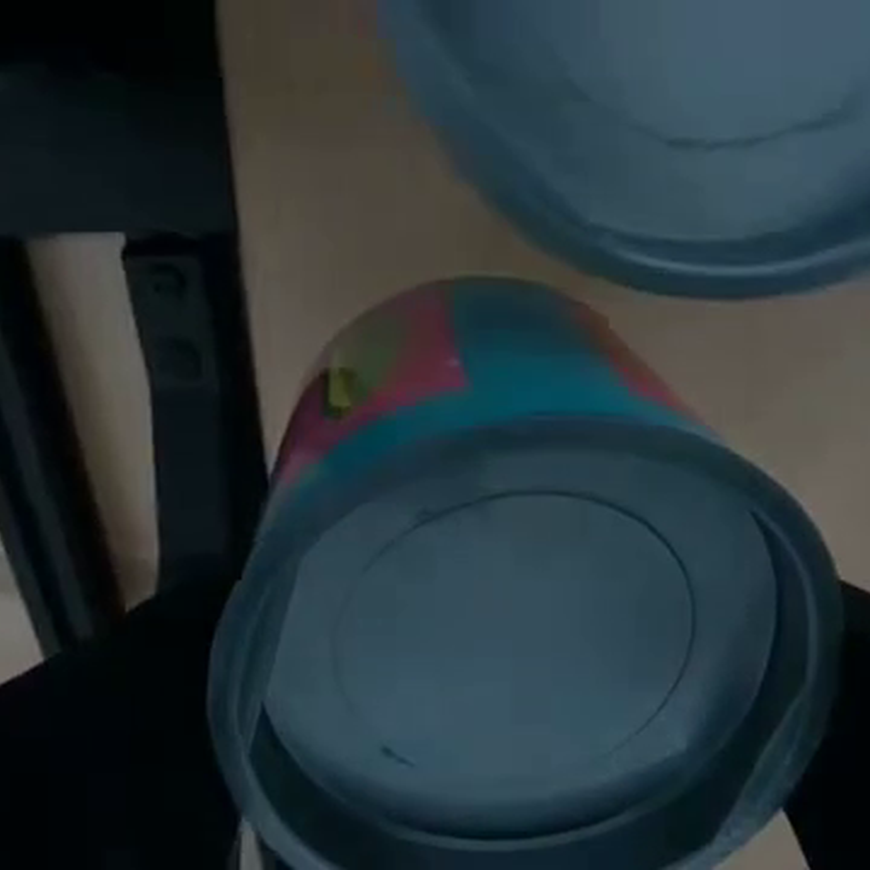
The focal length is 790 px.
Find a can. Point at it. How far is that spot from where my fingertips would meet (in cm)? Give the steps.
Where the fingertips would meet: pixel (512, 580), depth: about 11.0 cm
Can: pixel (523, 663), depth: about 8.3 cm
Forward = object depth - fingertip depth = 8.3 - 11.0 = -2.7 cm
Right of the fingertips: about -0.1 cm
Down from the fingertips: about 0.4 cm
Total distance = sqrt(forward^2 + right^2 + down^2) = sqrt((-2.7)^2 + (-0.1)^2 + 0.4^2) = 2.7 cm
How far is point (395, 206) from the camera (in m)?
0.156
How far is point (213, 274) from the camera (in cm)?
18.1
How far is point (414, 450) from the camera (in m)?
0.070
